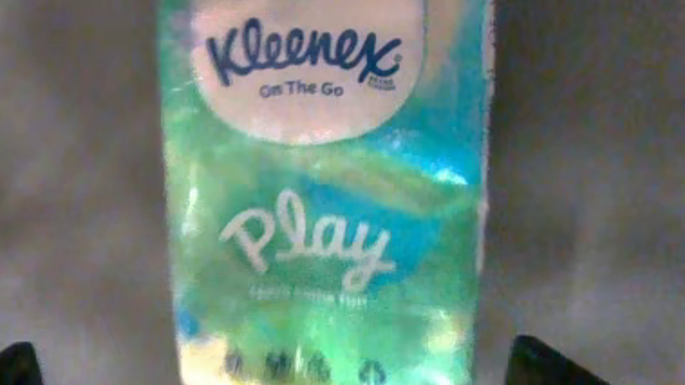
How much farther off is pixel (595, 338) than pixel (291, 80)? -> 3.4 cm
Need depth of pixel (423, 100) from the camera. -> 8.9 cm
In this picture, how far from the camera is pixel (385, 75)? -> 8.9 cm
